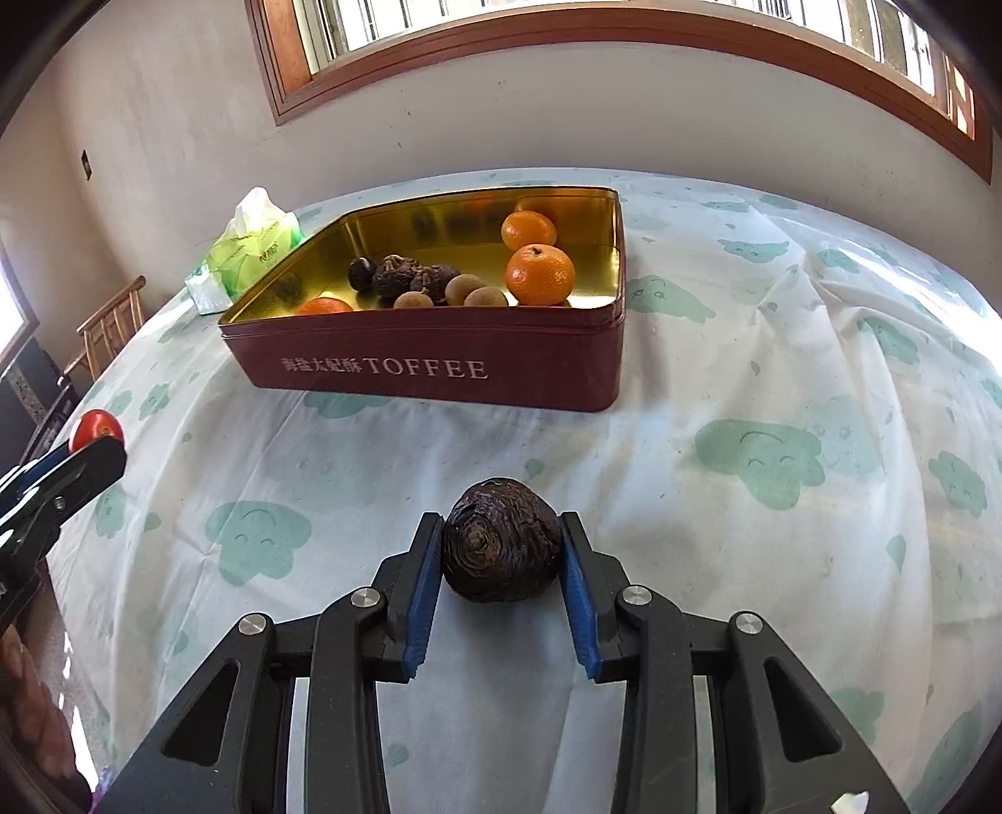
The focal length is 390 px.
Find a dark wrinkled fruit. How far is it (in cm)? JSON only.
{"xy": [501, 540], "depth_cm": 10.4}
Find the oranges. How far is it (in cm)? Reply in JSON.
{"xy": [540, 274], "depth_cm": 19.9}
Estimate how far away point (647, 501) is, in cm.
13.0
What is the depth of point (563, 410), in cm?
16.6
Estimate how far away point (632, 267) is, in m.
0.24
